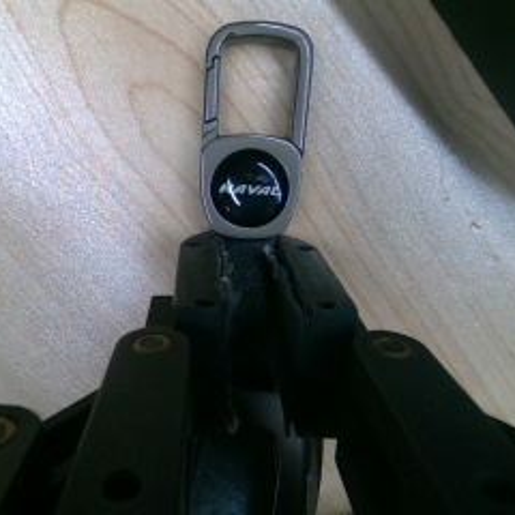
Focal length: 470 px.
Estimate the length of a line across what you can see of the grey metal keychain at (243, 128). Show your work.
True span ≈ 2.1 cm
Opposite edges: (205, 127), (303, 132)
Span in the image = √((303 - 205)² + (132 - 127)²) = 98 px
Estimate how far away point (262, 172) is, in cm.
8.0
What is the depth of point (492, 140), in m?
0.100
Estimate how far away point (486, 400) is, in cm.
11.6
